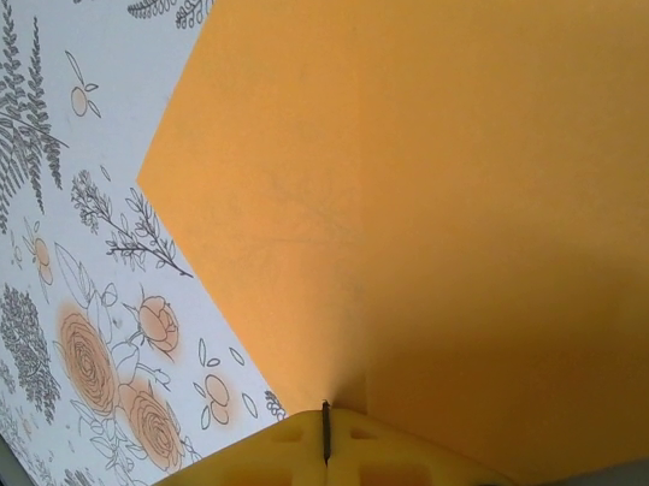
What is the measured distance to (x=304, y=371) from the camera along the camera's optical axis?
0.095 metres

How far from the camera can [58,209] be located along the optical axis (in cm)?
15.2

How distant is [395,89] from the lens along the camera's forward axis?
0.071 metres

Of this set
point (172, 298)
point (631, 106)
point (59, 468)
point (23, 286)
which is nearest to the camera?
point (631, 106)

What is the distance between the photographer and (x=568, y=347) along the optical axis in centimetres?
6.3

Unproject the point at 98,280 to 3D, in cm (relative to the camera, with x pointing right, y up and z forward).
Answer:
(-7.0, -1.2, 14.5)

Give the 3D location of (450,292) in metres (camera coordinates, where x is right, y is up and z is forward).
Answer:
(0.019, -0.008, 0.072)

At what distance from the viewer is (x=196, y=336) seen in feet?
0.384

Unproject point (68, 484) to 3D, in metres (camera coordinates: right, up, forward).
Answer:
(-0.116, -0.109, 0.208)

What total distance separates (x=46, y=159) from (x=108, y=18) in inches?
2.34

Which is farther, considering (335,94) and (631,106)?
(335,94)

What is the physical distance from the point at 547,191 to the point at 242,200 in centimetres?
5.8

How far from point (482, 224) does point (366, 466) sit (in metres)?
0.040

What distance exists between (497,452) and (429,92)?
56mm

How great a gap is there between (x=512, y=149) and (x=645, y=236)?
1.9cm

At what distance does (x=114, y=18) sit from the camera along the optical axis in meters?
0.111

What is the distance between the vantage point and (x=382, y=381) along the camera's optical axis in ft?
0.274

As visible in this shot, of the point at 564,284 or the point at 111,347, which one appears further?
the point at 111,347

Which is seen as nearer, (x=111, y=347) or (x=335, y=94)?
(x=335, y=94)

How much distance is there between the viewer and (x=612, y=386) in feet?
0.198

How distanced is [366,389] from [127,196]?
0.081m

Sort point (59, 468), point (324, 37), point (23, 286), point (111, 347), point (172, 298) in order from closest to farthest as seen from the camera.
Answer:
point (324, 37) → point (172, 298) → point (111, 347) → point (23, 286) → point (59, 468)

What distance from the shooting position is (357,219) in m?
0.079
